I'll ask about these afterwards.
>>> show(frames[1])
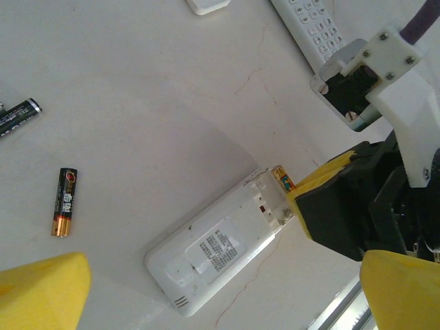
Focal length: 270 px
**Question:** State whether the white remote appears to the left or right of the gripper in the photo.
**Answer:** right

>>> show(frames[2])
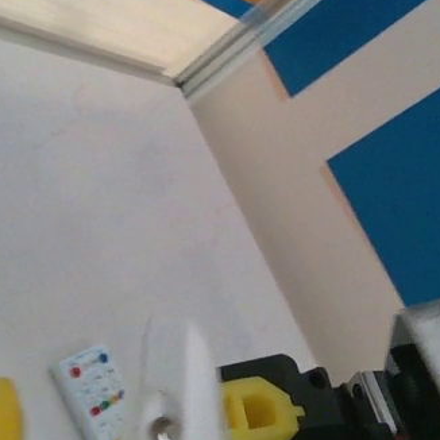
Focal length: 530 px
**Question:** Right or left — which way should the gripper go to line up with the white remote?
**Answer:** left

